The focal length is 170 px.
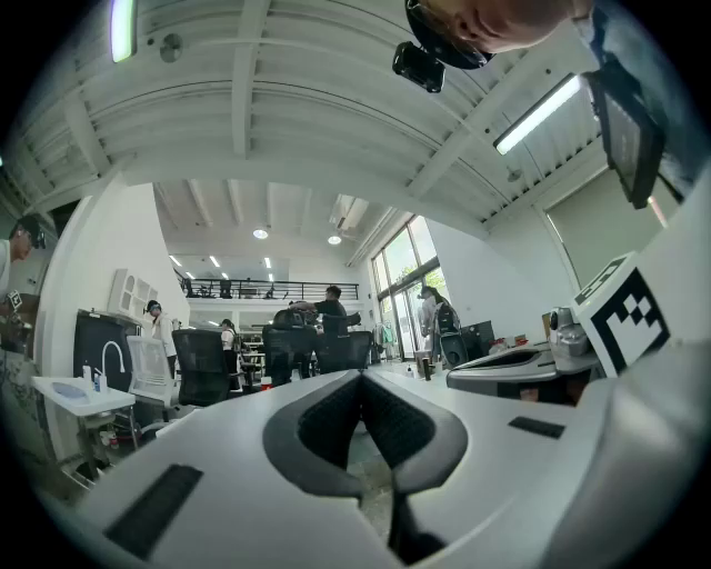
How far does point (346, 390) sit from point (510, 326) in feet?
11.430

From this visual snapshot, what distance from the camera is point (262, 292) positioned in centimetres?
559.3

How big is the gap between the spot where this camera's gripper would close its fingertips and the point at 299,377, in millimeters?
1414

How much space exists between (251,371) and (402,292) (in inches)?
182.02

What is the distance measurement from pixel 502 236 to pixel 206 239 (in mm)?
8428

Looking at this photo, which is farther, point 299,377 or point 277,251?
point 277,251

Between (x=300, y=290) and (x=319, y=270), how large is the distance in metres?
1.061

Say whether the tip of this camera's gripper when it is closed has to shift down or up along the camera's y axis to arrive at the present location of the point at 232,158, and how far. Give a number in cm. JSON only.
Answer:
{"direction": "up", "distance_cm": 121.9}

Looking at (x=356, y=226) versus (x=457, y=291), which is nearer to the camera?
(x=457, y=291)

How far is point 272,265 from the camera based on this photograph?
5.858 meters

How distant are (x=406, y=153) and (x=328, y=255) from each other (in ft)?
17.574

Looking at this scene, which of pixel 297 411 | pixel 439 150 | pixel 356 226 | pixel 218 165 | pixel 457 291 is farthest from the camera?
pixel 356 226

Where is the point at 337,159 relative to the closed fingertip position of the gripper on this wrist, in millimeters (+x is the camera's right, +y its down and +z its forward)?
(-213, -1371, 1388)

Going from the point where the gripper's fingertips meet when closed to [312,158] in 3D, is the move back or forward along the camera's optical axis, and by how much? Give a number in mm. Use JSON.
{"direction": "forward", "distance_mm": 1311}

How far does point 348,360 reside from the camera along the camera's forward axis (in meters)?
1.410

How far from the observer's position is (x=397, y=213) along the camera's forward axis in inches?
176.13

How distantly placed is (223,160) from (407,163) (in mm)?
1864

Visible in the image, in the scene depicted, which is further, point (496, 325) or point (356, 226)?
point (356, 226)

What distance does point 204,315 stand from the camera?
462.3 centimetres

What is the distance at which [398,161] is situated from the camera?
1.583 meters

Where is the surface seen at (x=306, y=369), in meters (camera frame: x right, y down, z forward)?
(-0.458, 0.750, 1.393)

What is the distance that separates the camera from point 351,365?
1.424 metres

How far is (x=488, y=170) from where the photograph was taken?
159.1cm

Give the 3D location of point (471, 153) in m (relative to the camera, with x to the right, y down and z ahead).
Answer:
(1.314, -1.524, 1.411)

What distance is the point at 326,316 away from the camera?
53.86 inches

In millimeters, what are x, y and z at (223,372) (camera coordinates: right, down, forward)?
(-1016, 662, 1004)

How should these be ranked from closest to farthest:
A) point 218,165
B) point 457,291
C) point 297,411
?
point 297,411
point 218,165
point 457,291
